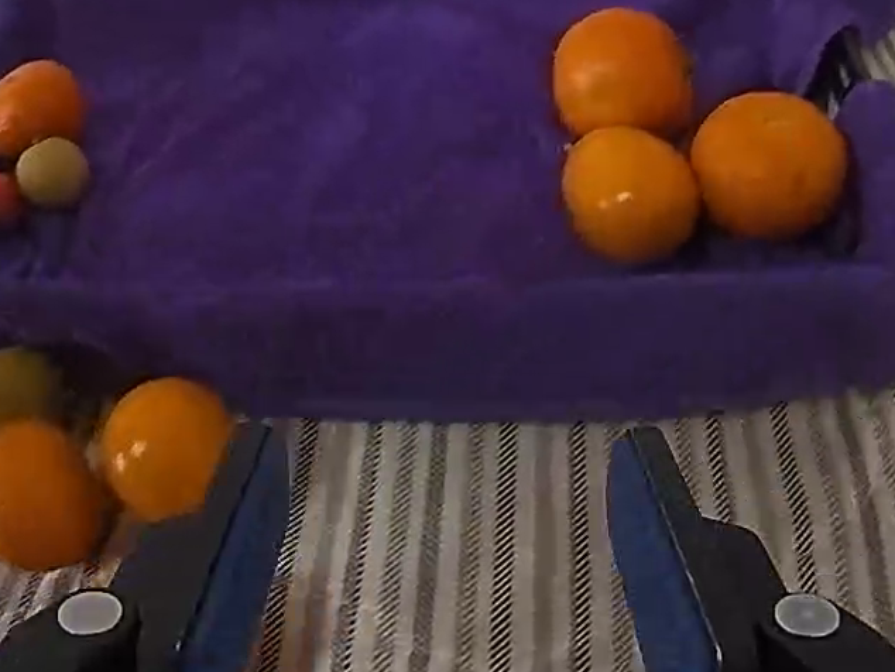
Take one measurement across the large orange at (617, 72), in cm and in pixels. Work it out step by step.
Real span ≈ 3.9 cm
Edges: (552, 72), (691, 72)
Span in the image = 691 − 552 = 139 px
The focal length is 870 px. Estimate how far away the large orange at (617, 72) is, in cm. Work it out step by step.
Distance from the camera = focal length × real span ÷ span in the image = 870 × 3.9 ÷ 139 = 24.4 cm
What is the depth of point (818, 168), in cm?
19.8
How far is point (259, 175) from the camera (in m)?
0.272
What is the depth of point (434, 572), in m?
0.173
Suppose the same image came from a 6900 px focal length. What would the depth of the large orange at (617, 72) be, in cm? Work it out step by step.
Distance from the camera = focal length × real span ÷ span in the image = 6900 × 3.9 ÷ 139 = 193.6 cm
